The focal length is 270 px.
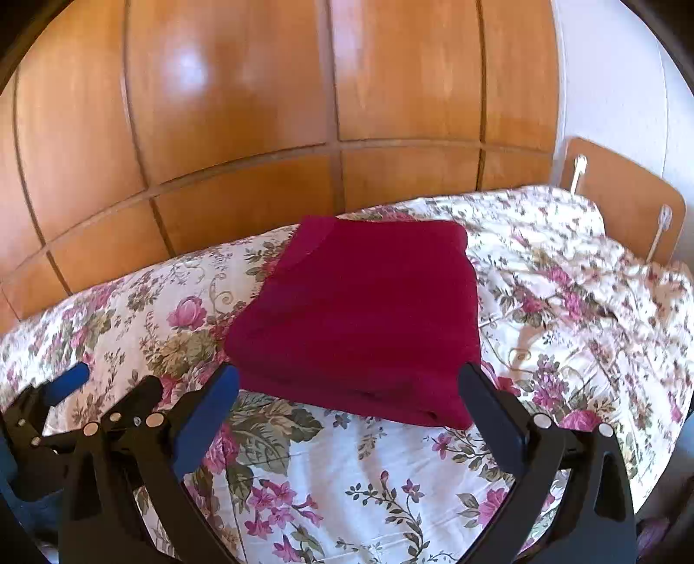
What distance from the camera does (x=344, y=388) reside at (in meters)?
0.191

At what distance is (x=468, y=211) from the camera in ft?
1.606

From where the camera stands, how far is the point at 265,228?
0.538m

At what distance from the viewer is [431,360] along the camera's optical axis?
0.608ft

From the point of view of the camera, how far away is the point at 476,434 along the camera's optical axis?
0.587 ft

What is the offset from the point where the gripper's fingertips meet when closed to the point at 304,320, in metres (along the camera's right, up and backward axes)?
(-0.034, 0.013, -0.080)

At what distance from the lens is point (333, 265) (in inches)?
10.62

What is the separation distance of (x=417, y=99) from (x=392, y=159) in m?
0.154

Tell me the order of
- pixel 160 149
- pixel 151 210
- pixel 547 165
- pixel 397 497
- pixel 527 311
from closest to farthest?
pixel 397 497 → pixel 527 311 → pixel 160 149 → pixel 151 210 → pixel 547 165

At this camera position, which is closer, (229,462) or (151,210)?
(229,462)

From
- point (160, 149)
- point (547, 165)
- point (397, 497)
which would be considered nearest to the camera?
point (397, 497)

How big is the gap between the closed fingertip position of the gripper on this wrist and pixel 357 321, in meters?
0.083

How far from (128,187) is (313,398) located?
21.38 inches

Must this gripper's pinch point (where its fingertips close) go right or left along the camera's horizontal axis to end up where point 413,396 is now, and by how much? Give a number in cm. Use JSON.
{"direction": "right", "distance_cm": 4.7}

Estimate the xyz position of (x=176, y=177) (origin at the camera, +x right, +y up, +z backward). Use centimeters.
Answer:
(-33.2, 22.2, -41.1)

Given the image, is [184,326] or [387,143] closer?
[184,326]

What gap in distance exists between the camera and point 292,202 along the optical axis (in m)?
0.524

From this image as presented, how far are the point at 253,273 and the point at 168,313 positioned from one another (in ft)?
0.463

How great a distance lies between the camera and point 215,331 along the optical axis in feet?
0.953

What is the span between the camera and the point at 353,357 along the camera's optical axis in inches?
7.36

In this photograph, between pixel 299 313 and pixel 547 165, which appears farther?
pixel 547 165

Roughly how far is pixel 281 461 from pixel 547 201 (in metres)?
0.759

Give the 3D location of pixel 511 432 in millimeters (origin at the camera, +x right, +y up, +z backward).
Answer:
(51, -43, -62)

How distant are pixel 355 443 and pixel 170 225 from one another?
1.751 feet

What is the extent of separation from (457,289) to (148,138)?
22.52 inches

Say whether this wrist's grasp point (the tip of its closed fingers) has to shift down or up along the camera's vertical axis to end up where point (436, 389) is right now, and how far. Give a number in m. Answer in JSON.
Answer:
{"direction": "down", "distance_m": 0.033}

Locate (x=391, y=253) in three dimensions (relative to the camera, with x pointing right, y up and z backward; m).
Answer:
(0.049, 0.041, -0.285)
